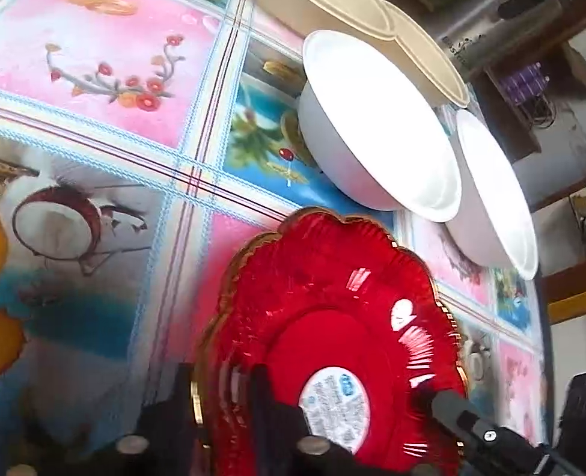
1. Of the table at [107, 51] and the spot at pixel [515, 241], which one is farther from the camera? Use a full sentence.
Between the spot at pixel [515, 241] and the table at [107, 51], the object deeper in the scene is the spot at pixel [515, 241].
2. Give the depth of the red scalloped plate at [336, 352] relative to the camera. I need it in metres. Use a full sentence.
The camera is separated from the red scalloped plate at [336, 352] by 0.163 m.
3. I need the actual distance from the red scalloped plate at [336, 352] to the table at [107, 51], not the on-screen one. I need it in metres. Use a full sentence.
distance from the red scalloped plate at [336, 352] to the table at [107, 51] is roughly 0.185 m
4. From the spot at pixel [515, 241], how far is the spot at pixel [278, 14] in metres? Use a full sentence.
The direct distance between the spot at pixel [515, 241] and the spot at pixel [278, 14] works out to 0.285 m.
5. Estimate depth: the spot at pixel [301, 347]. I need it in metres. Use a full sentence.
The spot at pixel [301, 347] has a depth from the camera of 0.152 m.
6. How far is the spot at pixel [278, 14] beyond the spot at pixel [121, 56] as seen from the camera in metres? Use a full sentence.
From the camera, the spot at pixel [278, 14] is more distant than the spot at pixel [121, 56] by 0.097 m.
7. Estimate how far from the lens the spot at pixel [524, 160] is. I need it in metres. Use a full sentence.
Along the camera's viewing axis, the spot at pixel [524, 160] is 1.511 m out.
